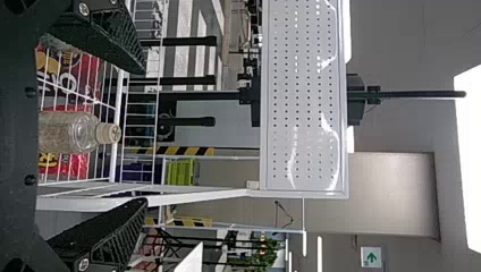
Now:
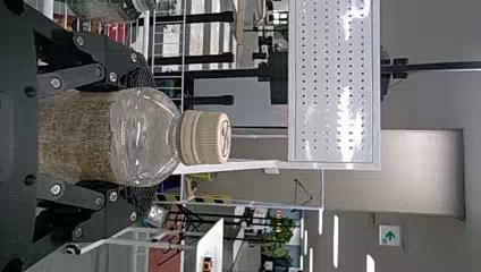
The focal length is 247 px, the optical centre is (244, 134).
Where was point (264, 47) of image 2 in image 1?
[249, 68]
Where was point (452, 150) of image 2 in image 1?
[425, 172]
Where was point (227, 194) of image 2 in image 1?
[207, 216]
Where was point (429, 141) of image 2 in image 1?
[404, 163]
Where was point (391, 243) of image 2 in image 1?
[373, 264]
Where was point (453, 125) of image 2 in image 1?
[425, 148]
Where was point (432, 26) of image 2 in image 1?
[403, 56]
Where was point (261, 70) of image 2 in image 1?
[242, 94]
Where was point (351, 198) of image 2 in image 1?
[331, 220]
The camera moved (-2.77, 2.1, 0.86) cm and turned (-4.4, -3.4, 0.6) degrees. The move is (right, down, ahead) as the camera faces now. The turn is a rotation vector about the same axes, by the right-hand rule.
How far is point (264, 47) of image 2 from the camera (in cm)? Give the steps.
In image 1: (249, 68)
Lens distortion: small
Corrected for the turn = (249, 68) rotated by (4.4, 3.4, -0.6) degrees = (263, 47)
Parallax in x = 263 - 264 = -1 px, too small to triangulate
Depth ≈ 884.4 cm
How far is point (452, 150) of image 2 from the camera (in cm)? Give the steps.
In image 1: (425, 172)
Lens distortion: small
Corrected for the turn = (425, 172) rotated by (4.4, 3.4, -0.6) degrees = (447, 152)
Parallax in x = 447 - 452 = -5 px, too small to triangulate
Depth ≈ 197.6 cm
